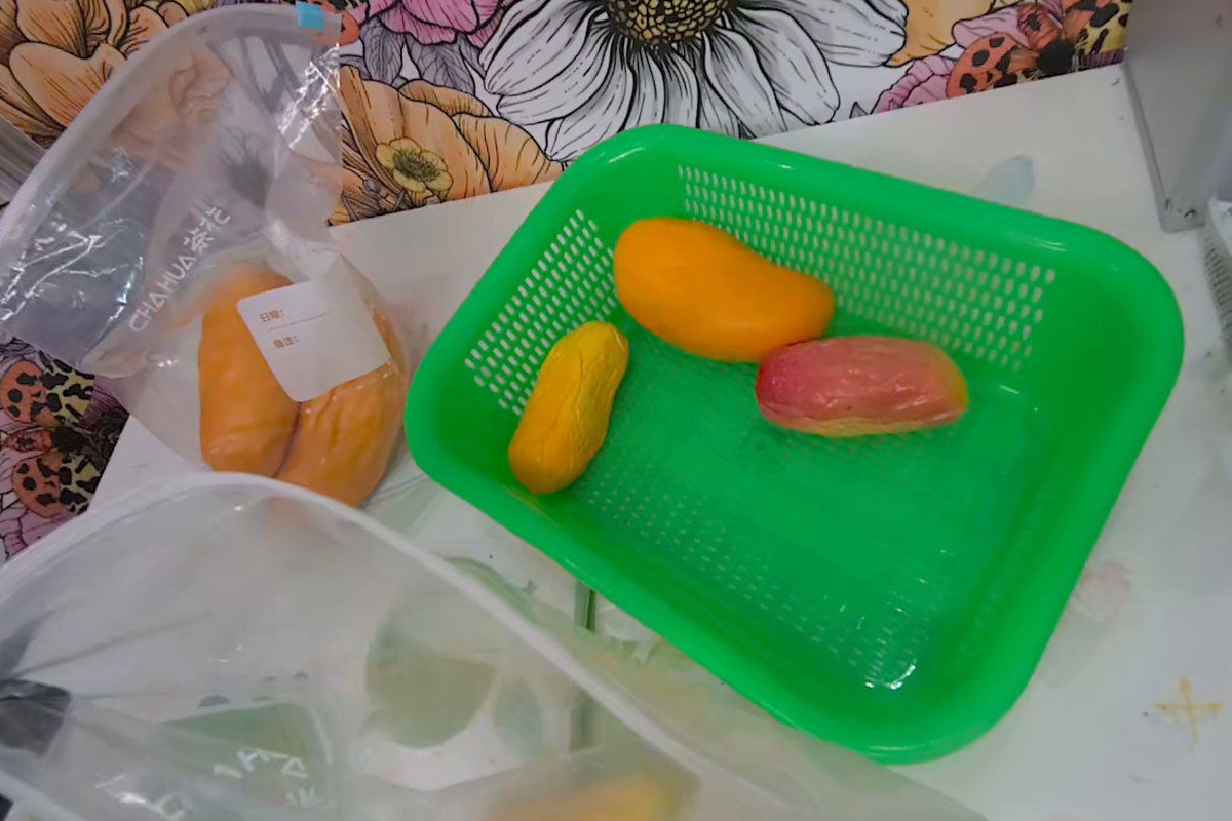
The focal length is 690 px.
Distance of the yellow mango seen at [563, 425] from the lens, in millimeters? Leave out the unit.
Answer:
449
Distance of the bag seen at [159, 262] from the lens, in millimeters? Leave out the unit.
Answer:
368
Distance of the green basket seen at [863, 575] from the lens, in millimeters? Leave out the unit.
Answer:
397
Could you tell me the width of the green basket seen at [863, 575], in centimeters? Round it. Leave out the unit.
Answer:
26
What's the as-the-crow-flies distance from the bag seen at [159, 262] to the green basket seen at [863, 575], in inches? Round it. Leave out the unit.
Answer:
16
